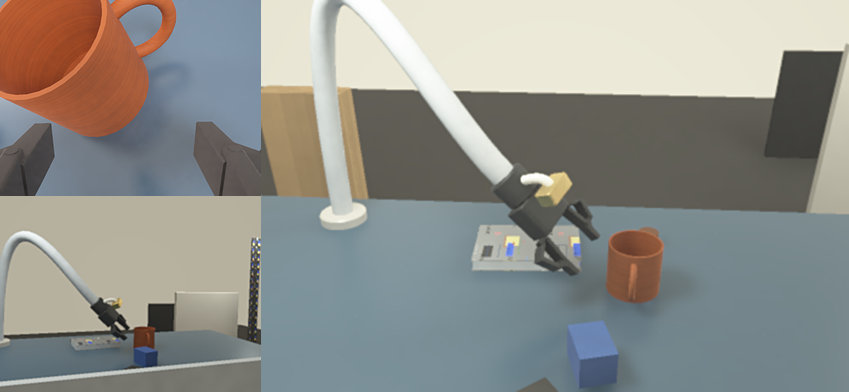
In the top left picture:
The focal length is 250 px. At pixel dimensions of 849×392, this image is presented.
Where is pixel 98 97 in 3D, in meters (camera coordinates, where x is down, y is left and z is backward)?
(0.000, 0.020, -0.151)

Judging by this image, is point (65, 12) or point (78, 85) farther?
point (65, 12)

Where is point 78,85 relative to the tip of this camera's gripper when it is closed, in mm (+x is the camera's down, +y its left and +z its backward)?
(-27, 25, -9)

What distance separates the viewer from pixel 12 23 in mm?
176

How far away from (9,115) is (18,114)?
0.011 meters

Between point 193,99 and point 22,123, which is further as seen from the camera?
point 22,123

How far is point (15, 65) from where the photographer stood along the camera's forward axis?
18.3 centimetres

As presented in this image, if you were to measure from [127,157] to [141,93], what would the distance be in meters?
0.050

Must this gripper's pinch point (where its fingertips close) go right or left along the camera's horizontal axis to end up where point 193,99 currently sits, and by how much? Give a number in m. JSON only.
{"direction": "right", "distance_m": 0.051}

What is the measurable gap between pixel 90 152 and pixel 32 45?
0.317 ft

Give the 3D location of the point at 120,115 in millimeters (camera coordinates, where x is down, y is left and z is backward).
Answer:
(13, 7, -184)

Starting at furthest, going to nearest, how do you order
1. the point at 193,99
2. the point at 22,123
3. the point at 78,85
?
the point at 22,123 > the point at 193,99 > the point at 78,85

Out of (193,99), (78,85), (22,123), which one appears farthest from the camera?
(22,123)

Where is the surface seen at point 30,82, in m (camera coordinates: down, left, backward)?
(-0.012, 0.078, -0.196)

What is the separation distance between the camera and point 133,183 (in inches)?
7.13

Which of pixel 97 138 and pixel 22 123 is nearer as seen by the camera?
pixel 97 138

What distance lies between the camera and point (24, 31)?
0.609 feet

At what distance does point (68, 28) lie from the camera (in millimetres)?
207

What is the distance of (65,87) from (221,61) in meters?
0.125

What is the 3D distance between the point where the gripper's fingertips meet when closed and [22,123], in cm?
15.0

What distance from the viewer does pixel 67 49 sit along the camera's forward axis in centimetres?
22.4

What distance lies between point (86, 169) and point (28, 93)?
74 millimetres

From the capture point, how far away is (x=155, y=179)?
17.7cm

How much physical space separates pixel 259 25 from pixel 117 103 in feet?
0.415

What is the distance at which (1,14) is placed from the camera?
168mm

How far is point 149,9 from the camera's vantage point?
23.6 centimetres
